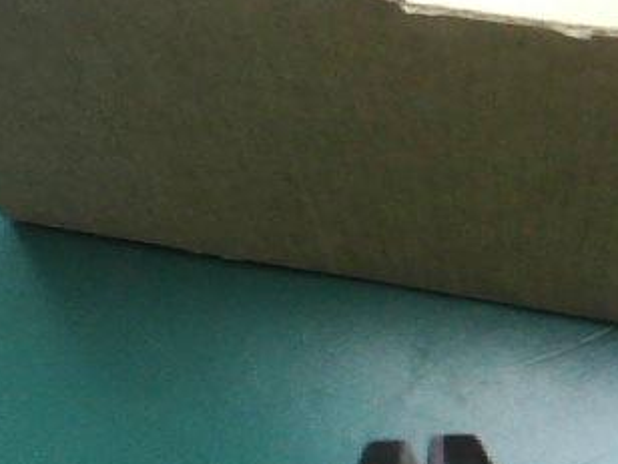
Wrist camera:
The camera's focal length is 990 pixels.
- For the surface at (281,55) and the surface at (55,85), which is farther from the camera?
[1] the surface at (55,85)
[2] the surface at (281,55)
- 1
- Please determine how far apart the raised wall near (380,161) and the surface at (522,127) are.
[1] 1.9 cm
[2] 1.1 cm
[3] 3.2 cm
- 3
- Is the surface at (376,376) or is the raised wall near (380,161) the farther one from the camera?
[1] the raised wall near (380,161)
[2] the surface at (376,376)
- 2
